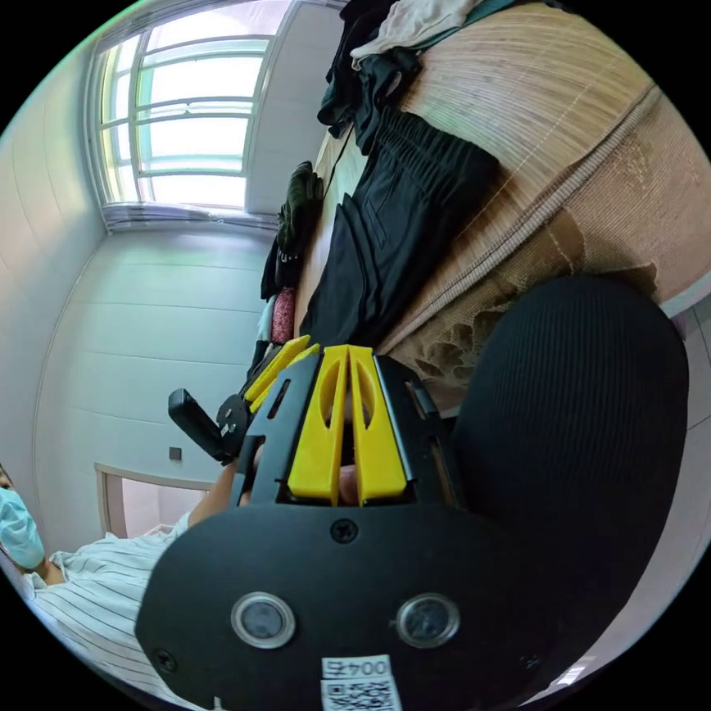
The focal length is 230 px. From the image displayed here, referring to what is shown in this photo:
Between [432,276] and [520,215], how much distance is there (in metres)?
0.083

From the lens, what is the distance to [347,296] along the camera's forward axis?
306 mm

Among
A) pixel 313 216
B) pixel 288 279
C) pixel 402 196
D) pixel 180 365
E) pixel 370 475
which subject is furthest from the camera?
pixel 180 365

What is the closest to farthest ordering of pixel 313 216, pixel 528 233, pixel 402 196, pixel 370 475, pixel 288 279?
pixel 370 475 → pixel 528 233 → pixel 402 196 → pixel 313 216 → pixel 288 279

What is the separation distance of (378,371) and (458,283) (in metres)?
0.094

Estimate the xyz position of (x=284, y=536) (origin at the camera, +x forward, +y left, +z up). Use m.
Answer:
(0.042, 0.016, -0.042)

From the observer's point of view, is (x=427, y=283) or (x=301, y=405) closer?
(x=301, y=405)

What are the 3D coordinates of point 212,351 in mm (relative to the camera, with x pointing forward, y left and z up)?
(1617, 1142, 31)

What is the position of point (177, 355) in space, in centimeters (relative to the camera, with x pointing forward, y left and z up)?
(148.2, 140.9, -0.2)

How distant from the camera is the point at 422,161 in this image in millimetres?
147

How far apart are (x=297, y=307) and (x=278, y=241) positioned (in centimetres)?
29.9

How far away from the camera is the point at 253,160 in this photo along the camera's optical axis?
144.2 cm

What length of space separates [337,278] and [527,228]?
0.982 feet

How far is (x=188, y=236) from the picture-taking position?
6.002 ft

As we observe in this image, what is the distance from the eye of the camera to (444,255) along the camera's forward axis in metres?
0.157

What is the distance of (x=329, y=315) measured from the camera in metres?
0.385

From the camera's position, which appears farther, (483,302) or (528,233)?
(483,302)

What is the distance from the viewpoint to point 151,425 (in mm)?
1232

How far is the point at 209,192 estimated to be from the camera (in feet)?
5.546

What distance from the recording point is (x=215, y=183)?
5.321 ft

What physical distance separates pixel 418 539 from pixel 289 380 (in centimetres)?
7.5

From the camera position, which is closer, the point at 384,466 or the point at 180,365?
the point at 384,466

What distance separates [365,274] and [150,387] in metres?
1.928
